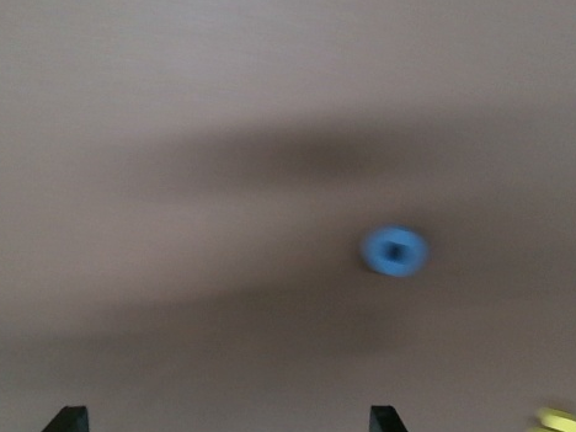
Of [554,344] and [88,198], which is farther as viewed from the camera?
[554,344]

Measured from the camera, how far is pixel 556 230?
0.823 feet

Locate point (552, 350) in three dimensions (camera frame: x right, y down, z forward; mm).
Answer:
(146, 75, 269)

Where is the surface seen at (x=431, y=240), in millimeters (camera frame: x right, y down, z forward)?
(74, 13, 250)

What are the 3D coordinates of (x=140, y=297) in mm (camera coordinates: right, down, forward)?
(-79, 44, 251)

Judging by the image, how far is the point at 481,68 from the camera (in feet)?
0.750

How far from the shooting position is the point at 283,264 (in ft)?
0.819

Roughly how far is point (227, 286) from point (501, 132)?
0.513 ft

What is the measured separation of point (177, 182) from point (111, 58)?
6.5 centimetres

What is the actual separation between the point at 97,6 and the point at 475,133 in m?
0.186

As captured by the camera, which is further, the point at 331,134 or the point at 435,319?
the point at 435,319

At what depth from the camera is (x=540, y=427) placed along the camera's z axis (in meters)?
0.282

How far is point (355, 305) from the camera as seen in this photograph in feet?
0.846

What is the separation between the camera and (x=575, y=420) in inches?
10.97

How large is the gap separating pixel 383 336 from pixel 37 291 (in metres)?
0.190

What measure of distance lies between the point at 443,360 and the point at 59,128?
0.237 m

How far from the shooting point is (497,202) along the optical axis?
0.806 feet

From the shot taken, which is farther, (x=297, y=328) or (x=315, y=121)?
(x=297, y=328)

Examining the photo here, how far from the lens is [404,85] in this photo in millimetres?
229

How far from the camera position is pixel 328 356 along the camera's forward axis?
265 millimetres

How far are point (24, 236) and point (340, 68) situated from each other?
181 mm
